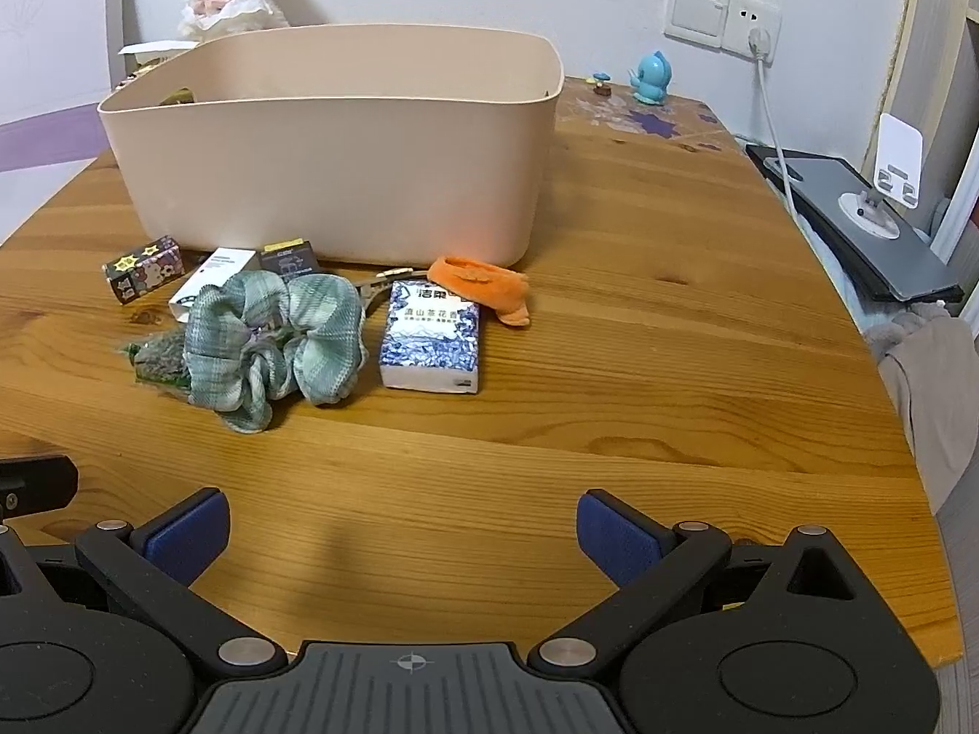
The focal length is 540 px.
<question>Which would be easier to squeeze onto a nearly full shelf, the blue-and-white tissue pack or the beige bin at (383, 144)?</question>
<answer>the blue-and-white tissue pack</answer>
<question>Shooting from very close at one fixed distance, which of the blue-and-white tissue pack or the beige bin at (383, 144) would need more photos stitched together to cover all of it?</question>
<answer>the beige bin</answer>
